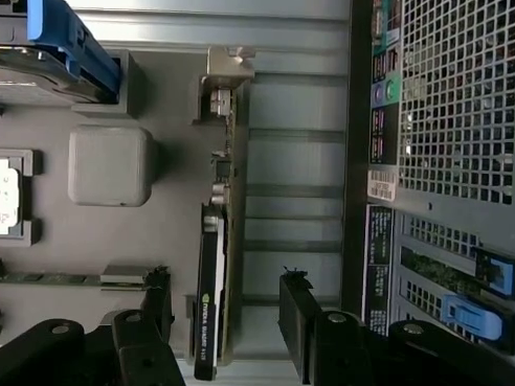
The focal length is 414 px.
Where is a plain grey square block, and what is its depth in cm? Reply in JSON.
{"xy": [111, 165], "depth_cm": 14.6}
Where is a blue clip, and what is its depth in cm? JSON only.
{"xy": [53, 23], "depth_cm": 13.1}
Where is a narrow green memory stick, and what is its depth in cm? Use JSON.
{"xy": [49, 277], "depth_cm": 27.5}
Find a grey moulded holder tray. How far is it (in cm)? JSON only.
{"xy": [175, 151], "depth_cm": 28.7}
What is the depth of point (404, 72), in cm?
23.5
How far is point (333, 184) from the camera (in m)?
0.293
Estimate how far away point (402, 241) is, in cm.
26.7
